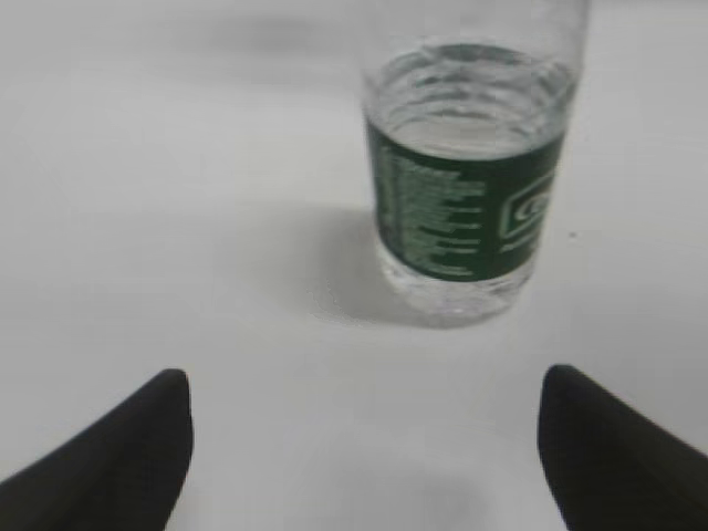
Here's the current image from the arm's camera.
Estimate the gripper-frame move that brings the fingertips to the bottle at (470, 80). Right by 2.6 centimetres; up by 6.6 centimetres; forward by 4.1 centimetres.
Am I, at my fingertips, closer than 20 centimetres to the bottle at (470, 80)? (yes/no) Yes.
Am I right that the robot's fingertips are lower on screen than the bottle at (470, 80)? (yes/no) Yes.
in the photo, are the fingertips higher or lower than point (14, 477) Higher.
